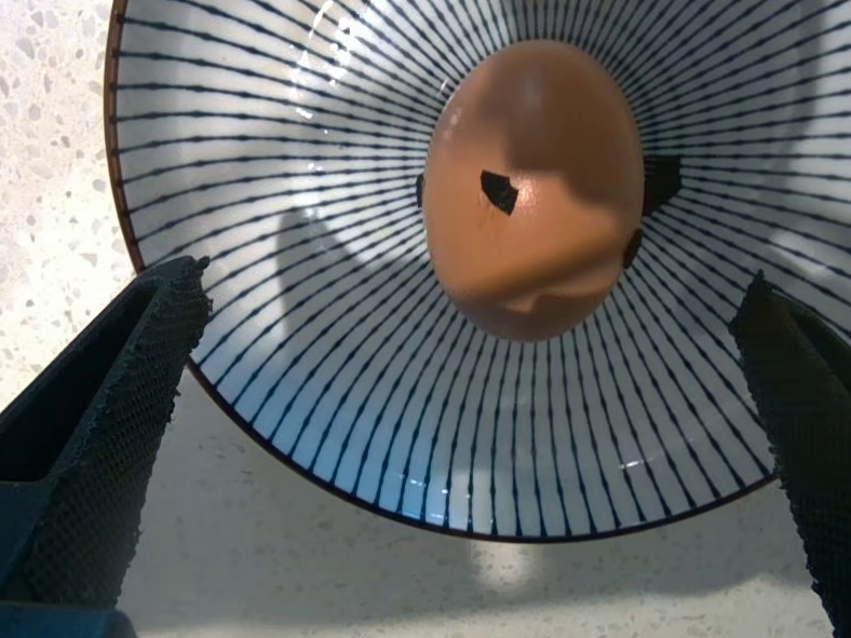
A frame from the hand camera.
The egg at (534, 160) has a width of 4.1 cm.
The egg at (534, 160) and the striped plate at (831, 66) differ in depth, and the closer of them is the egg.
